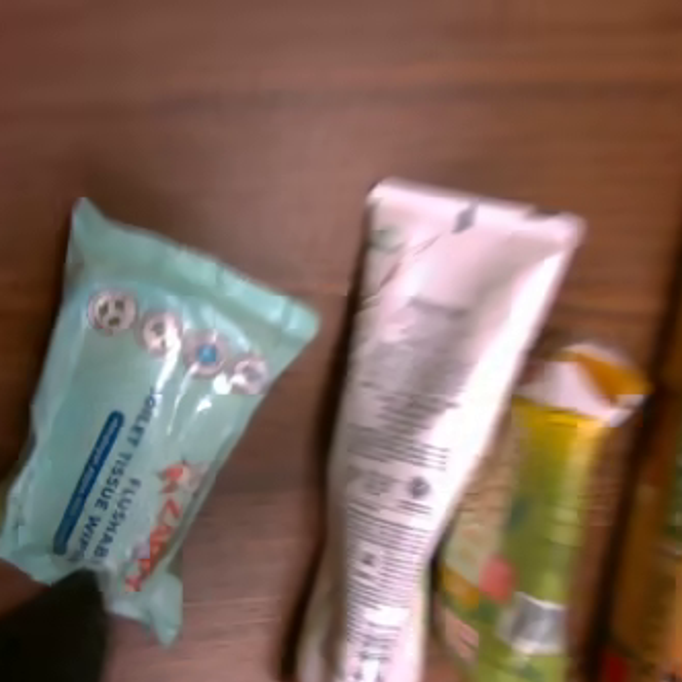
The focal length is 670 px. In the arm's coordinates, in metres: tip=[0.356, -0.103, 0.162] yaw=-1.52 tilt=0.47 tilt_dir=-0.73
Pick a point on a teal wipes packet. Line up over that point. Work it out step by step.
Teal wipes packet: at (177, 337)
Where the gripper would land: (263, 402)
Gap right in the picture ≈ -0.031 m
Gap up in the picture ≈ 0.028 m
Picture right, in the arm's axes = (cos(yaw), sin(yaw)) = (cos(-1.52), sin(-1.52)) = (0.051, -0.999)
Picture up, in the arm's axes = (-sin(yaw), cos(yaw)) = (0.999, 0.051)
Move = gap right · picture right + gap up · picture up = -0.031 · (0.051, -0.999) + 0.028 · (0.999, 0.051) = (0.026, 0.032) m
New position = tip + move = (0.356, -0.103) + (0.026, 0.032) = (0.382, -0.071) m
Distance to move = √(0.026² + 0.032²) = 0.041 m
Lined up before the move (within 0.02 m)? 0.041 ≥ 0.02, so no
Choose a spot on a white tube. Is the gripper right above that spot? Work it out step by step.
White tube: at (469, 255)
Where the gripper would land: (263, 402)
Gap right in the picture ≈ 0.070 m
Gap up in the picture ≈ 0.056 m
Picture right, in the arm's axes = (cos(yaw), sin(yaw)) = (cos(-1.52), sin(-1.52)) = (0.051, -0.999)
Picture up, in the arm's axes = (-sin(yaw), cos(yaw)) = (0.999, 0.051)
Move = gap right · picture right + gap up · picture up = 0.070 · (0.051, -0.999) + 0.056 · (0.999, 0.051) = (0.060, -0.067) m
New position = tip + move = (0.356, -0.103) + (0.060, -0.067) = (0.416, -0.170) m
Distance to move = √(0.060² + (-0.067)²) = 0.090 m
Lined up (within 0.02 m)? 0.090 ≥ 0.02, so no
